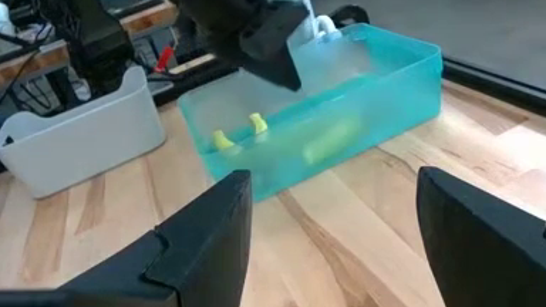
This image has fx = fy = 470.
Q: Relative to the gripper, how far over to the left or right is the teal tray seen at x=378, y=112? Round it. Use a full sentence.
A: The left-right offset of the teal tray seen at x=378, y=112 with respect to the end effector is 6 centimeters to the right.
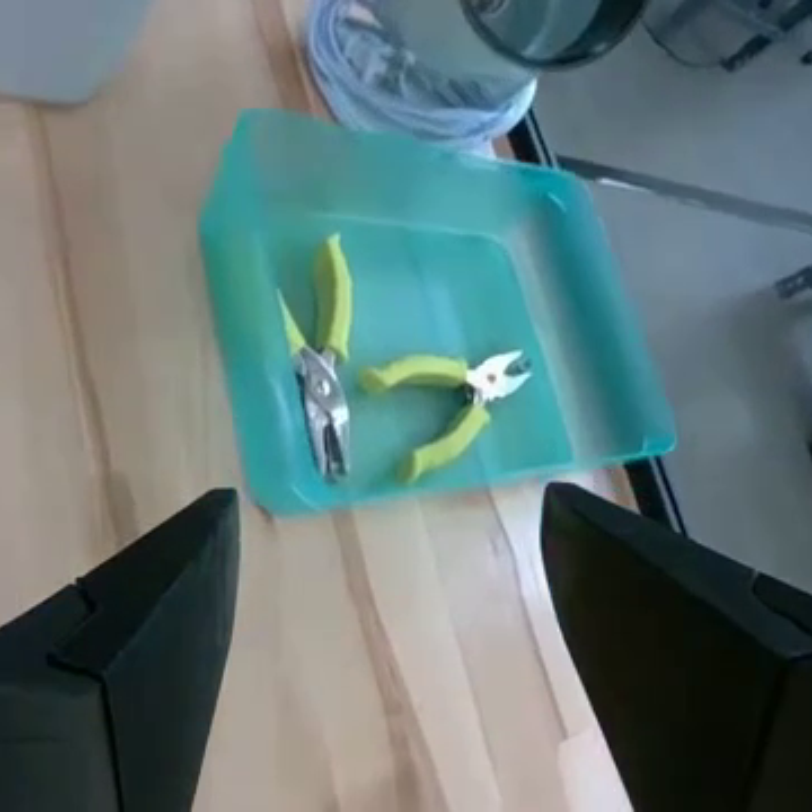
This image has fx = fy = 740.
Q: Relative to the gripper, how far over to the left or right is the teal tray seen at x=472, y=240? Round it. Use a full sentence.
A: The left-right offset of the teal tray seen at x=472, y=240 with respect to the end effector is 8 centimeters to the right.
